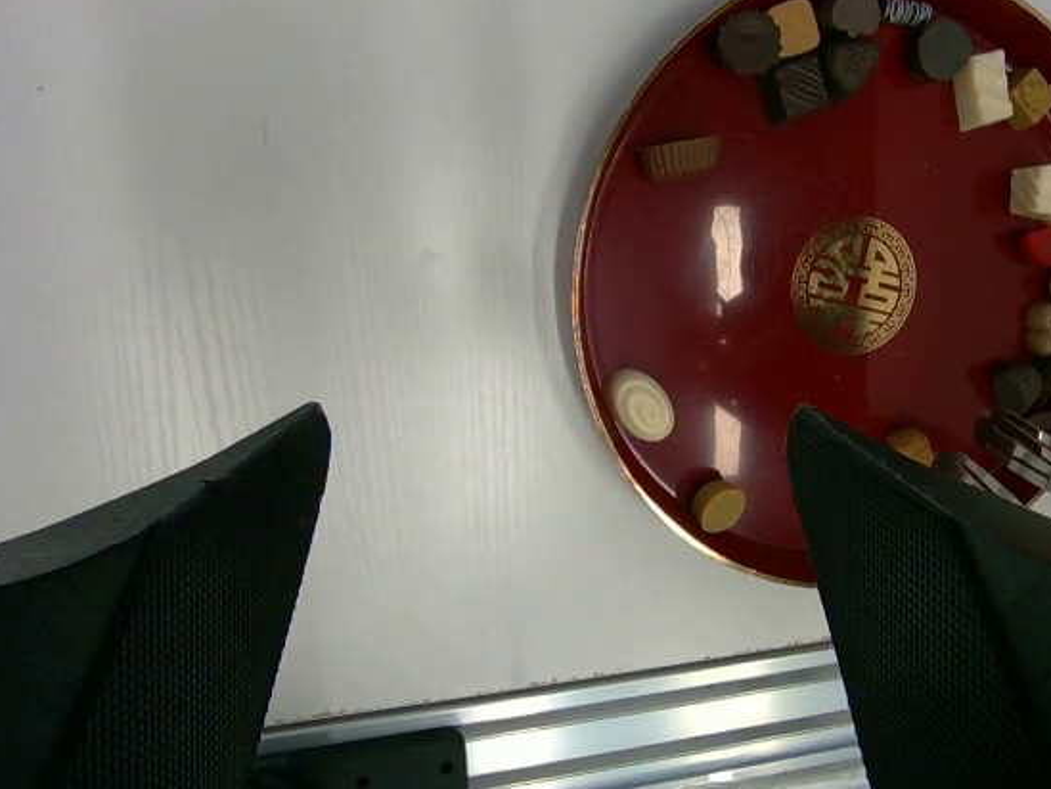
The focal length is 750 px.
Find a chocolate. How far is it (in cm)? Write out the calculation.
Position in the image: (749, 37)
Opposite edges: (748, 10), (748, 73)
Size in pixels = 73 - 10 = 63 px
Physical size: about 2.7 cm
Depth = focal length * physical size / size in pixels = 750 * 2.7 / 63 = 32.1 cm
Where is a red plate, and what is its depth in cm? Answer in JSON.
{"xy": [690, 280], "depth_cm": 35.7}
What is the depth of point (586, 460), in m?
0.364
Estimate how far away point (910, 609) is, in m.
0.099
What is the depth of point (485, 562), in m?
0.360
